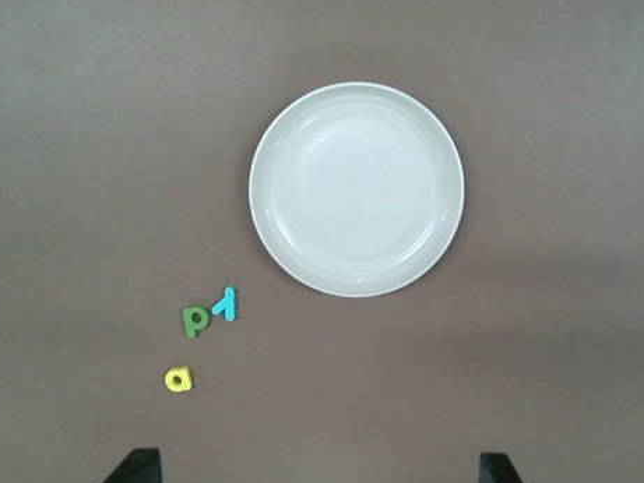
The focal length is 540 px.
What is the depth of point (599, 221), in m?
0.534
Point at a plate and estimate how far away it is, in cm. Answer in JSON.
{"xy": [355, 177], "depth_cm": 51.5}
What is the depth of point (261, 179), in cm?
50.1
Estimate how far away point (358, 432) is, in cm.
59.0
